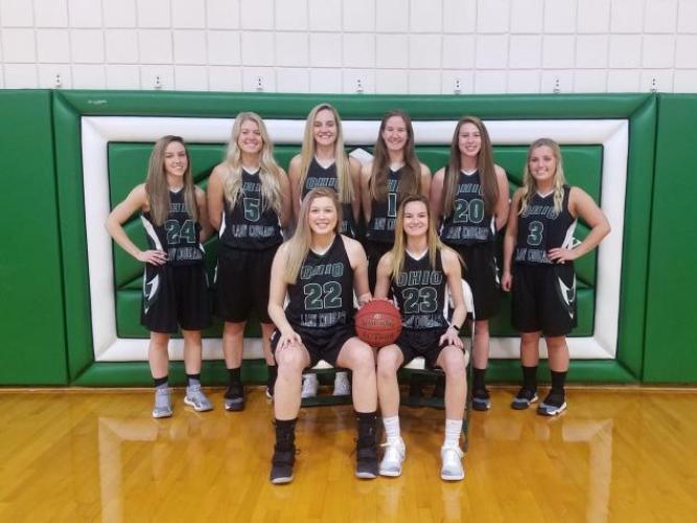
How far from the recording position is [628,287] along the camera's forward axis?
373 centimetres

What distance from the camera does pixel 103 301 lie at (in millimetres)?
3748

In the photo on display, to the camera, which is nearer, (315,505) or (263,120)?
(315,505)

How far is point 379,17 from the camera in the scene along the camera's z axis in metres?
3.71

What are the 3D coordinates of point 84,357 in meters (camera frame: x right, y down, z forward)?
(-1.50, 0.54, 3.78)

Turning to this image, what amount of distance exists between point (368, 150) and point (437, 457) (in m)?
1.68

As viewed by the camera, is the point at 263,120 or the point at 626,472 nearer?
the point at 626,472

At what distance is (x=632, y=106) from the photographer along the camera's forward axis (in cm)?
362

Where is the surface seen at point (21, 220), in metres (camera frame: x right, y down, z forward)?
(-1.80, -0.23, 3.67)

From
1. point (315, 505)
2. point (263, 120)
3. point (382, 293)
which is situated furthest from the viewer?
point (263, 120)

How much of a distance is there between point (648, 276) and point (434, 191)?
1325mm

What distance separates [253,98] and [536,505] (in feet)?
8.06

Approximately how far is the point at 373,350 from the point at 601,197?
1.73 m

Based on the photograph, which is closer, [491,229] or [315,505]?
[315,505]

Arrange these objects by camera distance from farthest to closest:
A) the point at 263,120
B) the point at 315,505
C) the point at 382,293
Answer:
the point at 263,120 → the point at 382,293 → the point at 315,505

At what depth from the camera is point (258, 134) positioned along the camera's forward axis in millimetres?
3334

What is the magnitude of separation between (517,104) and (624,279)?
1148 millimetres

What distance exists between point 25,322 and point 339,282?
6.43 feet

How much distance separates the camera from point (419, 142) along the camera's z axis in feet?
12.1

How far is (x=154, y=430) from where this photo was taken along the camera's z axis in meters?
3.21

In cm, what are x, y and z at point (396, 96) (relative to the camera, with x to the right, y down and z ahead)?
(26, -90, 365)

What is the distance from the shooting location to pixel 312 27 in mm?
3723

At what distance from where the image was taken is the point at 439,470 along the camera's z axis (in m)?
2.75
